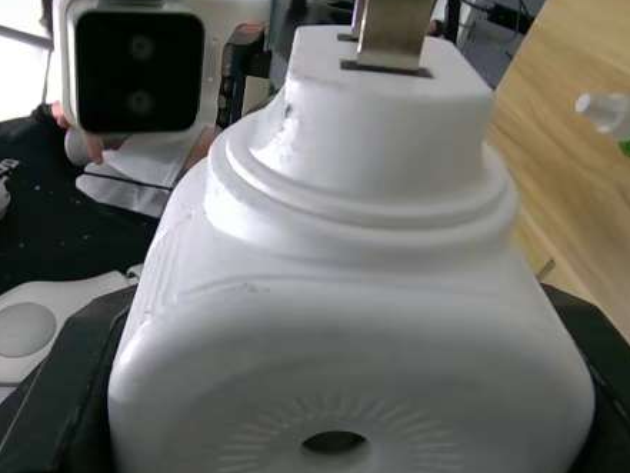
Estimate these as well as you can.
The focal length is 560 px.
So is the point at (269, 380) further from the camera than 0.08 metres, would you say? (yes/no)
no

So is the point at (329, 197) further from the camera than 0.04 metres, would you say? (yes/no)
yes

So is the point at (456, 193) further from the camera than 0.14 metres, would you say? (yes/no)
no

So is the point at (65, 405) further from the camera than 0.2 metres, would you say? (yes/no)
no

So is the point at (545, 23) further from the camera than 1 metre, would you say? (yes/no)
no

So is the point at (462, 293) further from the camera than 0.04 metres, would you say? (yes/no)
yes

